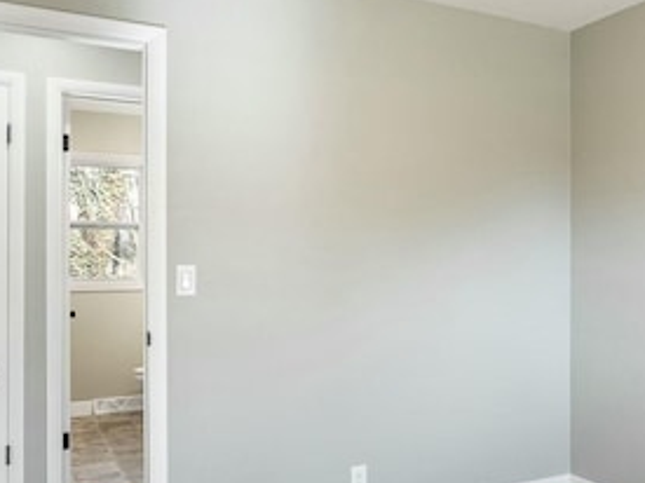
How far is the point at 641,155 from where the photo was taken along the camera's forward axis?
345 cm

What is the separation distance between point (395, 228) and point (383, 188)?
7.8 inches

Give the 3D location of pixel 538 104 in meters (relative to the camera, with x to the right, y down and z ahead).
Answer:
(1.16, -0.74, 3.93)

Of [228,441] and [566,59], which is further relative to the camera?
[566,59]

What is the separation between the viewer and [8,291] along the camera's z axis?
409 cm

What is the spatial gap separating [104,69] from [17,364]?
5.14ft

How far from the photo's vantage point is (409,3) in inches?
143

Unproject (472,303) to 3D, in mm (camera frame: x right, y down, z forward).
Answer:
(765, 315, 3745)

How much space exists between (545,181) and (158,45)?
79.1 inches

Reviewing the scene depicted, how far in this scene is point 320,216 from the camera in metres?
3.46

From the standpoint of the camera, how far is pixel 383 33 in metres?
3.59

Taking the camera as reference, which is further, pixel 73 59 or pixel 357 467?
pixel 73 59

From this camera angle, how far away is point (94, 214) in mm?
6799

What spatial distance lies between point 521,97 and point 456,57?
438 mm

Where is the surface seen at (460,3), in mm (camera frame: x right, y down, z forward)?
(690, -1175, 3684)

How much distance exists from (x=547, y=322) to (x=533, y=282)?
0.78 ft

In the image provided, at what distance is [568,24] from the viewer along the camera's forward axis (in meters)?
3.87

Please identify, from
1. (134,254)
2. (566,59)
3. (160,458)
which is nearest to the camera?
(160,458)

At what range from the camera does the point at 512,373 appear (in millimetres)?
3828

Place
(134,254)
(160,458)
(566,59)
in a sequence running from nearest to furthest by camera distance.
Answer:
(160,458), (566,59), (134,254)

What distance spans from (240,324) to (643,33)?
2.32 meters

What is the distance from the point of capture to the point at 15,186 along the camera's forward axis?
411 cm

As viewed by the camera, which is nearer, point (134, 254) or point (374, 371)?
point (374, 371)
